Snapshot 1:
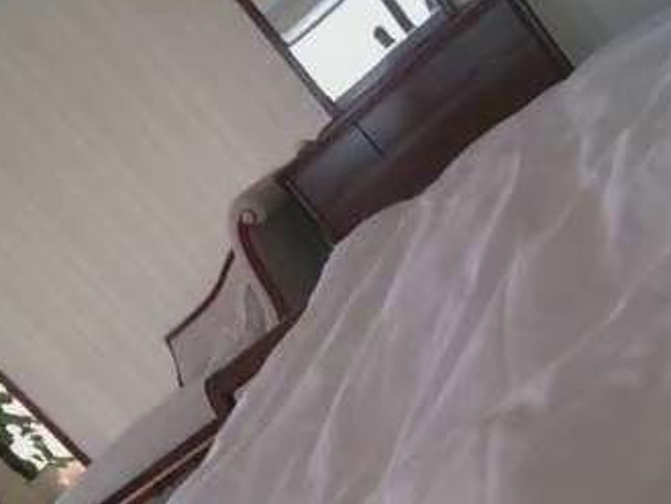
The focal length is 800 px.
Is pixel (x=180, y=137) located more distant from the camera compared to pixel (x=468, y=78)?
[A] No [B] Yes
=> [B] Yes
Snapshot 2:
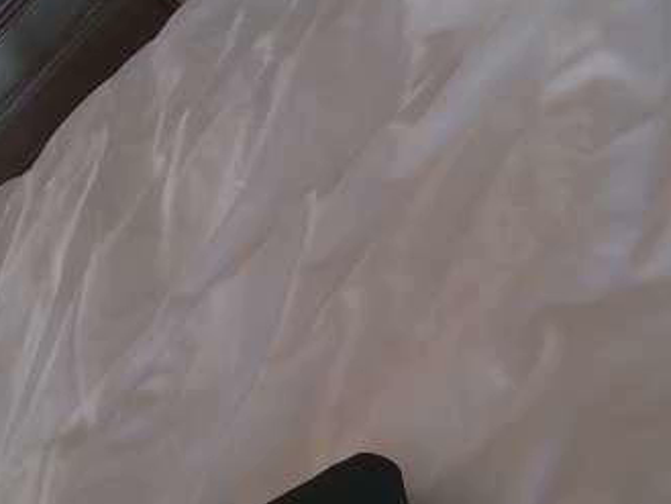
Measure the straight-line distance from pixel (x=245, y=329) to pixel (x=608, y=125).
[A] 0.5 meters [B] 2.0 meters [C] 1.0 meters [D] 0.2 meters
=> [D] 0.2 meters
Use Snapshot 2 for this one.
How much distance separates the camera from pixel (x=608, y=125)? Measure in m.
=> 0.3 meters.
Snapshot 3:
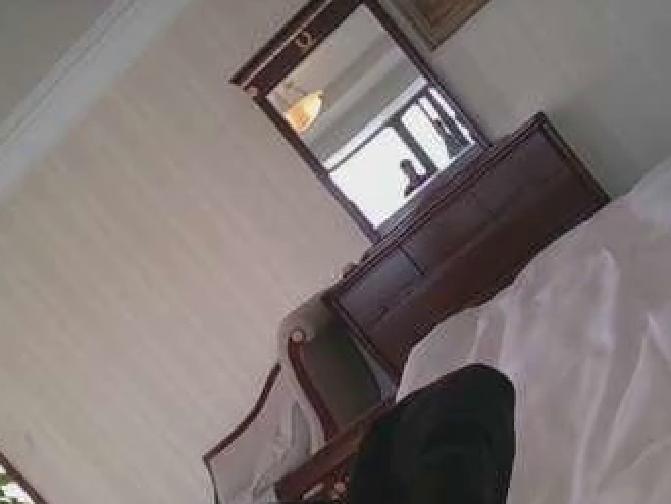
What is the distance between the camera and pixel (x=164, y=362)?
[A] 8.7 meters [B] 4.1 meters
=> [B] 4.1 meters
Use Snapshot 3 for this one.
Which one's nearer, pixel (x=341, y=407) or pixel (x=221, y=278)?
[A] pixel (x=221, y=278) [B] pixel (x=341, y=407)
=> [B] pixel (x=341, y=407)
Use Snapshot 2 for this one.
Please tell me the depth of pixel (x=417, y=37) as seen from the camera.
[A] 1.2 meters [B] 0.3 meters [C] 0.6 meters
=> [C] 0.6 meters
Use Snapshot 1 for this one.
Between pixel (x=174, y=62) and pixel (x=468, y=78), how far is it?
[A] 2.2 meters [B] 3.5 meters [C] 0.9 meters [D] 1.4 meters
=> [D] 1.4 meters
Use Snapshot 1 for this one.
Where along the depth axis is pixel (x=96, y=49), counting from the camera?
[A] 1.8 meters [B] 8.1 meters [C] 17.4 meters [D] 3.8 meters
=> [D] 3.8 meters
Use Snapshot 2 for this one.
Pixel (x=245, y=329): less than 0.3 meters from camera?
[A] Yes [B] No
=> [B] No
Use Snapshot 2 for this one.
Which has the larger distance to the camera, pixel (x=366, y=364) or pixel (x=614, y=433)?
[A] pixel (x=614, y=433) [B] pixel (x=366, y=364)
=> [B] pixel (x=366, y=364)
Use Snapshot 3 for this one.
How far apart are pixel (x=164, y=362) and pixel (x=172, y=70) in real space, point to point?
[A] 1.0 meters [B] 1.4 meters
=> [B] 1.4 meters
